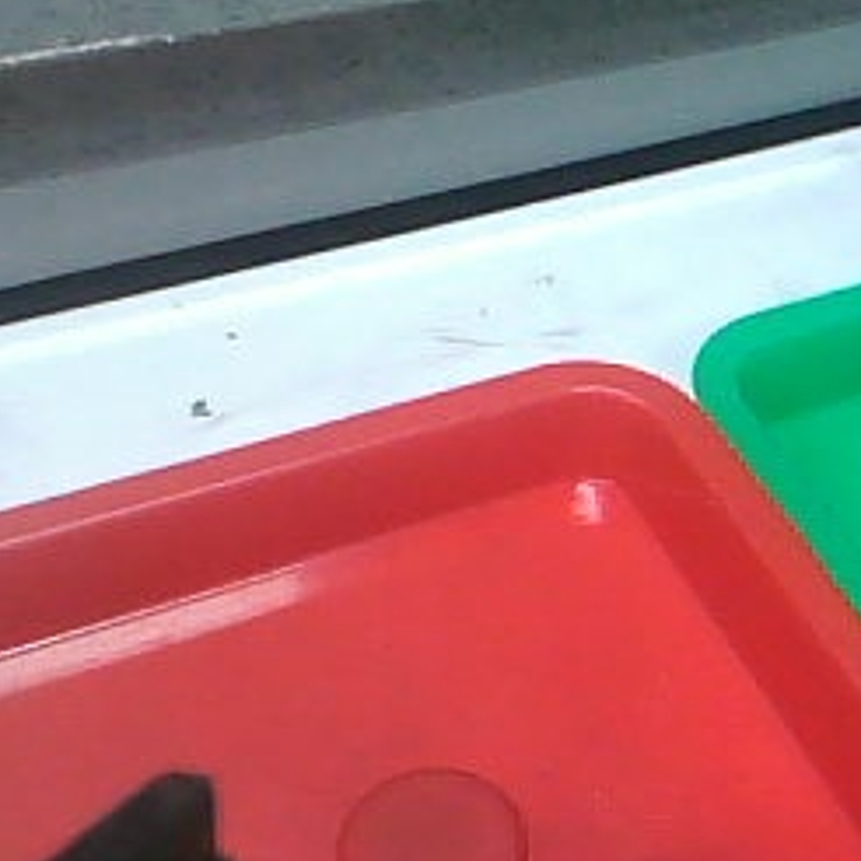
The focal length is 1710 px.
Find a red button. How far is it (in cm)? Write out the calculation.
Location: (435, 852)
Opposite edges: (337, 857), (526, 857)
Size in pixels = 526 − 337 = 189 px
True size ≈ 3.7 cm
Distance = focal length × true size ÷ size in pixels = 1710 × 3.7 ÷ 189 = 33.5 cm
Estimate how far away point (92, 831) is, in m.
0.098
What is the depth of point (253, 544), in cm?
48.3
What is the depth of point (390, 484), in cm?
49.6
